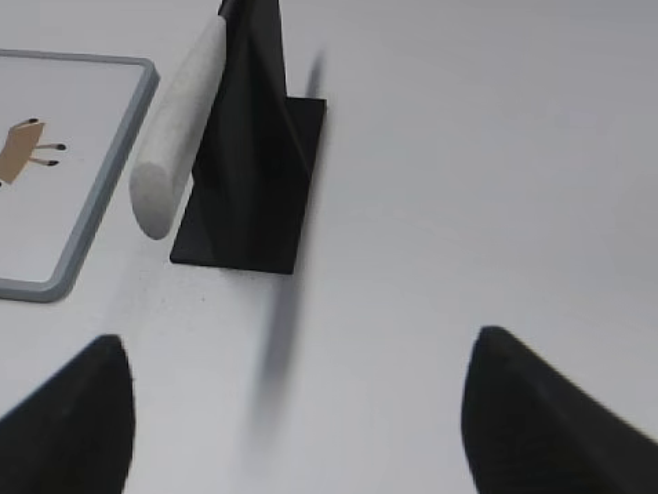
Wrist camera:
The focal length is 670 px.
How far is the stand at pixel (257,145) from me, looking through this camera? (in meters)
0.414 m.
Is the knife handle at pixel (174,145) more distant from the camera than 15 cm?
Yes.
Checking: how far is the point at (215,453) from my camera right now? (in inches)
13.8 in.
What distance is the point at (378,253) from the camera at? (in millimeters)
424 mm.
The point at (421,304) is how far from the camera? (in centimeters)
40.1 cm.
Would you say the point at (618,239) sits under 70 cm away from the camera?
Yes.
